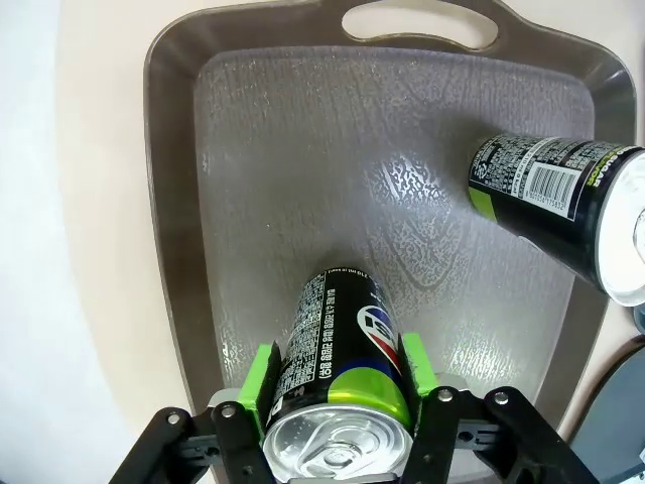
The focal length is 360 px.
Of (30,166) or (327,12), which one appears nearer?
(327,12)

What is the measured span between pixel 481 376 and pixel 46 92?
0.368 metres

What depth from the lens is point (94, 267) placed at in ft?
0.709

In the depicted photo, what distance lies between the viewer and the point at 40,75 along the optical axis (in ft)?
0.543

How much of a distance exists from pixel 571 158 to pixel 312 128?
128 millimetres

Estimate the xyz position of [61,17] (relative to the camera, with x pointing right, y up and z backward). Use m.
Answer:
(-0.177, 0.161, -0.152)

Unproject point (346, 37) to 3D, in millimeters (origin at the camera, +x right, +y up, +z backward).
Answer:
(8, 115, -163)

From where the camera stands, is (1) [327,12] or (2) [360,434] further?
(1) [327,12]

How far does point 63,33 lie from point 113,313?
0.656 feet

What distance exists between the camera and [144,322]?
23.1 cm

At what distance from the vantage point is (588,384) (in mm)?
261

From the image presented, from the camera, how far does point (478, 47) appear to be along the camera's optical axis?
0.544 ft

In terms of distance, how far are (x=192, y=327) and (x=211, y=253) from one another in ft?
0.156

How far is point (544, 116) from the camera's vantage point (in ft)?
0.588

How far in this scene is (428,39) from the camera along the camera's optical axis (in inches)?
6.54

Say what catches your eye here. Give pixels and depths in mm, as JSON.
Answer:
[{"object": "held can", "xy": [343, 343], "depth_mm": 123}]

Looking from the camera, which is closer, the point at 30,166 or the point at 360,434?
the point at 360,434

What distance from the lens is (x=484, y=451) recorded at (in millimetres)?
92
